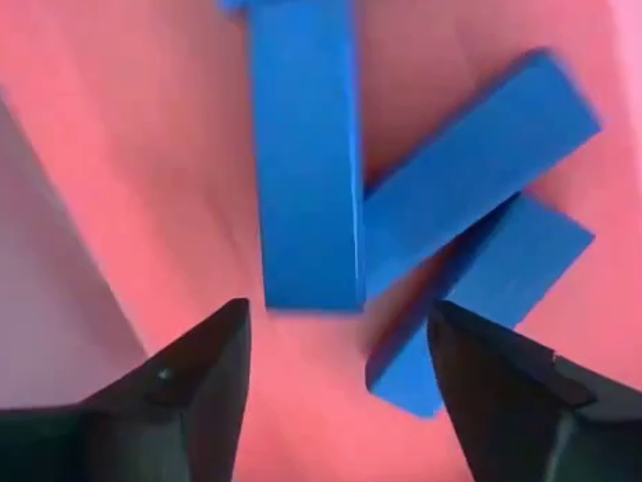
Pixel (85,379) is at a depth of 0.173 metres.
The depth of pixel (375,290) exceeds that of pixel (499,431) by 0.051 metres.
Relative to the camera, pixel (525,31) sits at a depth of 0.116 metres.
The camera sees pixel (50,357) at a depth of 0.170 metres.
